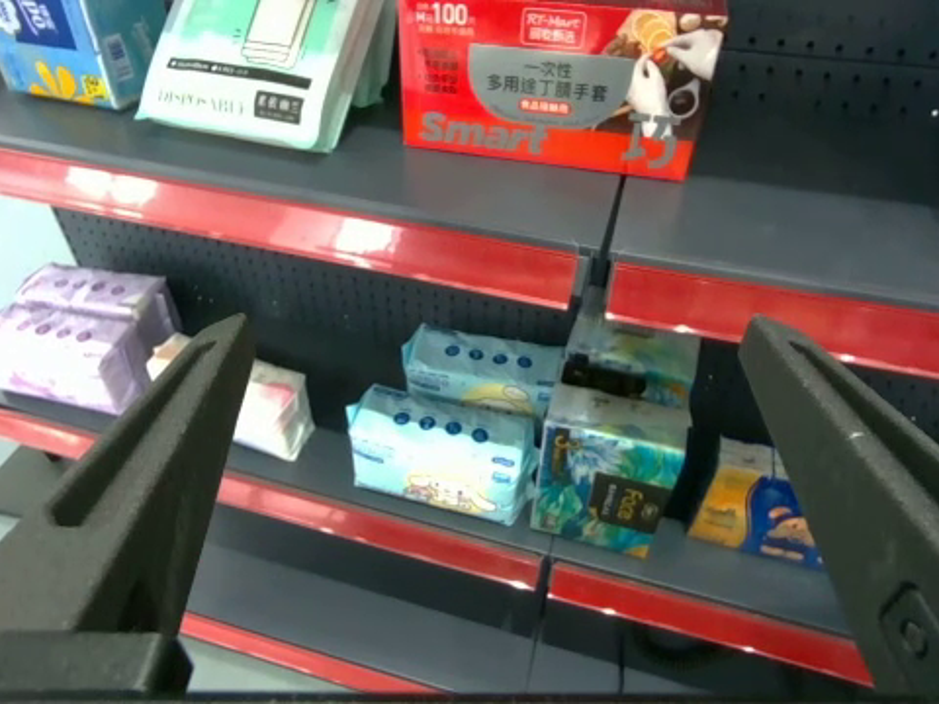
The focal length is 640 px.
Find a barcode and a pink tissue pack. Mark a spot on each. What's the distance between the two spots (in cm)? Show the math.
Barcode: pixel (116, 51), depth ≈ 55.9 cm
Pink tissue pack: pixel (59, 354), depth ≈ 76.9 cm
Difference across the image ≈ 31.7 cm
Depth difference = 76.9 − 55.9 = 21.0 cm
Straight-line distance = √(difference across the image² + depth difference²) = √(31.7² + 21.0²) = 38.0 cm
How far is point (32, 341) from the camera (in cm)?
77.5
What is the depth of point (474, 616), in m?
1.016
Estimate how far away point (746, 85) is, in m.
0.606
